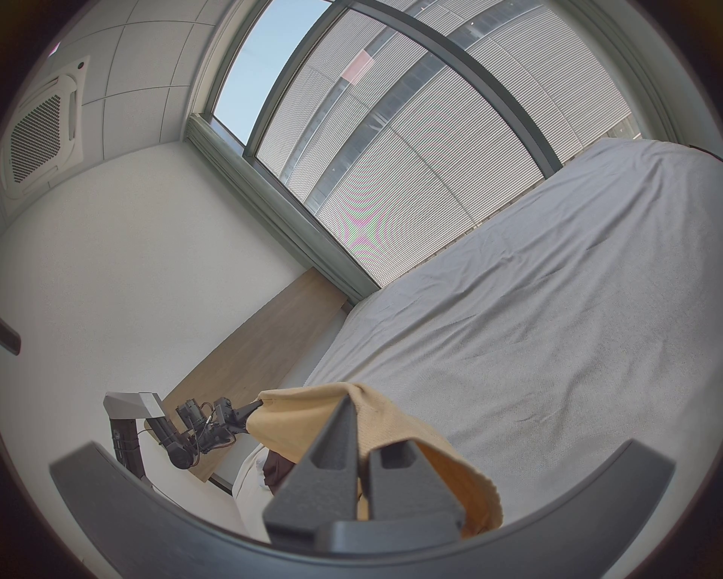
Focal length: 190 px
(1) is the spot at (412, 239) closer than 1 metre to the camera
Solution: No
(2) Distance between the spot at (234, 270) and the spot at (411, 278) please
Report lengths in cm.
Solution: 116.2 centimetres
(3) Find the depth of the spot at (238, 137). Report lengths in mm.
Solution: 1355 millimetres
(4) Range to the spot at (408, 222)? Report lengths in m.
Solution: 1.226 metres
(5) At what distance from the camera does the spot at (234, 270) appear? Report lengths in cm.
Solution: 118.7 centimetres
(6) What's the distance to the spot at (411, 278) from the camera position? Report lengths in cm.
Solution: 110.7 centimetres
